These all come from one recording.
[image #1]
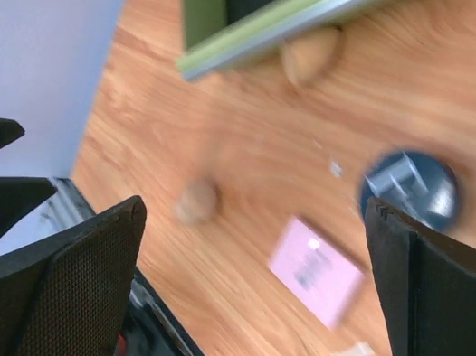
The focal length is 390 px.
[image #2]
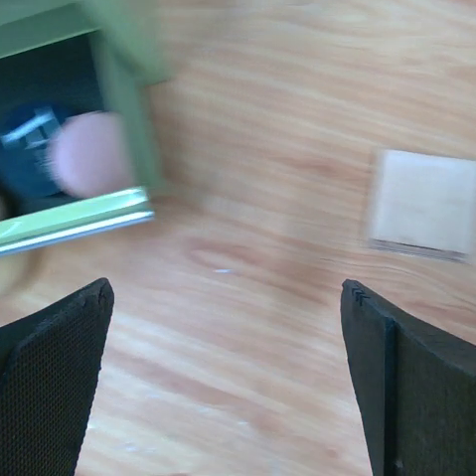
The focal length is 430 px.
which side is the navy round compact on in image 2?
left
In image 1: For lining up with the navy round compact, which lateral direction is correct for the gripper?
right
